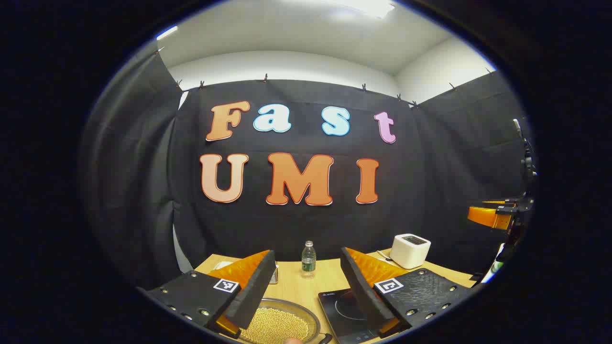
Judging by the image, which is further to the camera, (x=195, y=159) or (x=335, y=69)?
(x=335, y=69)

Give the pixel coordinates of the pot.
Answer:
(313, 319)

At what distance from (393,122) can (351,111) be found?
1.089ft

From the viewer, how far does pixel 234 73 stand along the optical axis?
3.772ft

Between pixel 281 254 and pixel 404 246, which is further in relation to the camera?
pixel 281 254

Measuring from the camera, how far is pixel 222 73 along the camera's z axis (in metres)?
1.134

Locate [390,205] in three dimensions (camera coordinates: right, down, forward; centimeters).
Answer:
(55.8, 23.0, 86.3)

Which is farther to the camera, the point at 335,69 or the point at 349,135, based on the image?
the point at 335,69

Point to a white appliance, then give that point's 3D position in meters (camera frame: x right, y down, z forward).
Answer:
(410, 250), at (0.482, 0.397, 0.489)

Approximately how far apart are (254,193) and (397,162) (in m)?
0.916

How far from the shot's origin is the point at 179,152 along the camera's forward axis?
777 mm

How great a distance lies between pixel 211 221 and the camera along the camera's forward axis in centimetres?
78.6

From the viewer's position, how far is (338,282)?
49.4cm

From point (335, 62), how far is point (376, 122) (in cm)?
119.6

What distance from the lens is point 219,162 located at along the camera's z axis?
800 millimetres

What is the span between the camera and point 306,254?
55.2 cm

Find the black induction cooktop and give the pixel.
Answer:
[346,313]

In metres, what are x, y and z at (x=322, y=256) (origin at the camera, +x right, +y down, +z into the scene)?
(0.109, 0.580, 0.819)

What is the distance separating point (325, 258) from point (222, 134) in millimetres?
1084

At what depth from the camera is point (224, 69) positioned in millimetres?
1134

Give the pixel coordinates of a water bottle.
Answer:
(309, 259)
